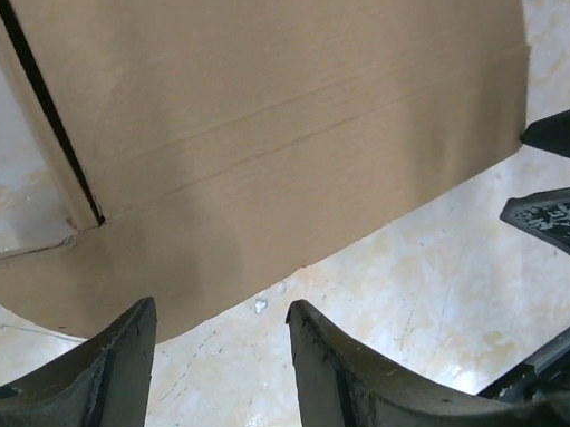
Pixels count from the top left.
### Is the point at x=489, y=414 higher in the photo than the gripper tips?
no

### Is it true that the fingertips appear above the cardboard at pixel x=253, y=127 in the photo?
no

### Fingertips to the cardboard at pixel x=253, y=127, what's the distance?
2.9 in

